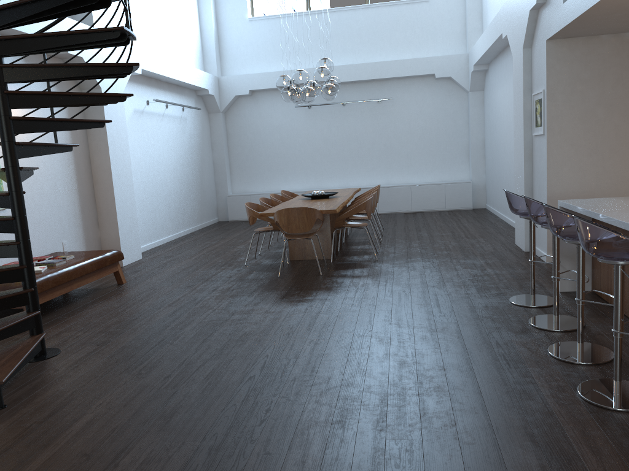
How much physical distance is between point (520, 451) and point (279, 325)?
2.48 meters

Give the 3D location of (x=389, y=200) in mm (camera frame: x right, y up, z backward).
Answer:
(1675, 779, -12228)

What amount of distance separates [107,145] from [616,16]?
6358 millimetres

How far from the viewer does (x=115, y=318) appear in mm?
5231

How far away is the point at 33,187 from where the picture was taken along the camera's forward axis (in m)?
6.54

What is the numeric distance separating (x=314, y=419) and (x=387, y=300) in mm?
2377

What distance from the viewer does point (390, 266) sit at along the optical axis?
22.1ft

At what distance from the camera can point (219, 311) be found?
5219mm

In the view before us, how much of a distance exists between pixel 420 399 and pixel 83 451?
1.83 metres

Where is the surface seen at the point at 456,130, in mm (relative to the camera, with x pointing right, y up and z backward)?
(3174, 2362, -12211)

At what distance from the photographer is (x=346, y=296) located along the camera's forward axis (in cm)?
546

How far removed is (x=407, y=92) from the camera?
1225 cm

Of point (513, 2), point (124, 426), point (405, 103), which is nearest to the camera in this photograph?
point (124, 426)

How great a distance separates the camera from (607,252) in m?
2.75

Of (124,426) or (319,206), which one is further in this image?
(319,206)

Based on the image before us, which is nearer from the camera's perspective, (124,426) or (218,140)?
(124,426)

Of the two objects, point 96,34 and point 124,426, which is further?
point 96,34

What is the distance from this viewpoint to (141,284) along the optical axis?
664 cm

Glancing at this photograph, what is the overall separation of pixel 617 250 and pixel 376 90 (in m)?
10.2

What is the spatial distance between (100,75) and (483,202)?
949cm

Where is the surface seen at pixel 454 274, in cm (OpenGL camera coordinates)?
(157, -44, -608)

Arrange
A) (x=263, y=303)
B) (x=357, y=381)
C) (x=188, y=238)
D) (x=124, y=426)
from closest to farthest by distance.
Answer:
(x=124, y=426) < (x=357, y=381) < (x=263, y=303) < (x=188, y=238)

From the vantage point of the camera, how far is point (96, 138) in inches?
304
